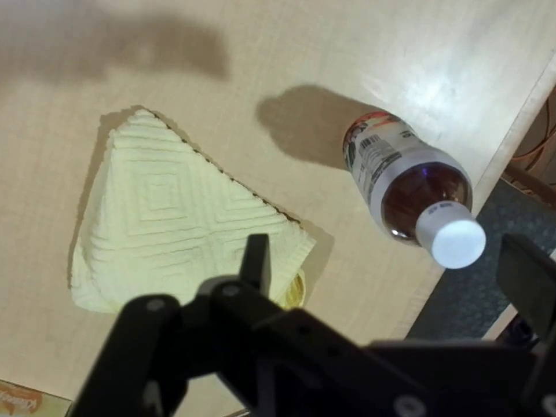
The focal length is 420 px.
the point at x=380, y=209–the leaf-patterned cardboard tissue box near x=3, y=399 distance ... 49 cm
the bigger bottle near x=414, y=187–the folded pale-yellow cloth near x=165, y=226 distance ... 22 cm
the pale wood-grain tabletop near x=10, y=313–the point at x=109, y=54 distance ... 31 cm
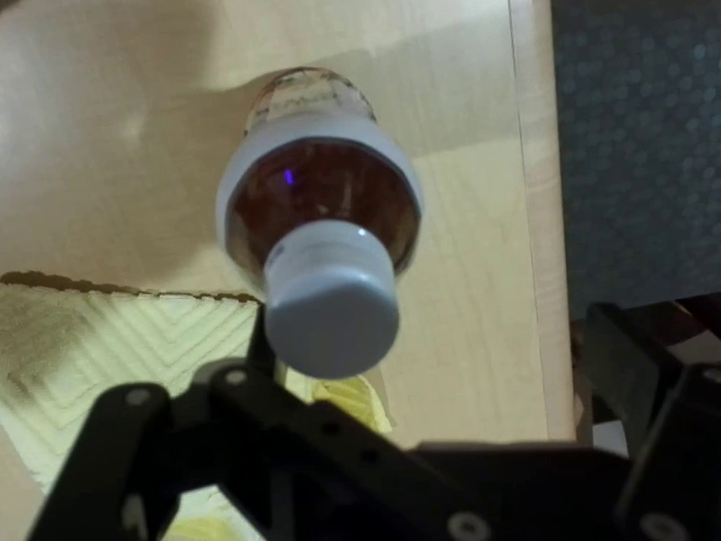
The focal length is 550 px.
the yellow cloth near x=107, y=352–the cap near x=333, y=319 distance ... 25 cm
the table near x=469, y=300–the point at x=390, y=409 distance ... 11 cm
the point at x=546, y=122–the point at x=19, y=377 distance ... 34 cm
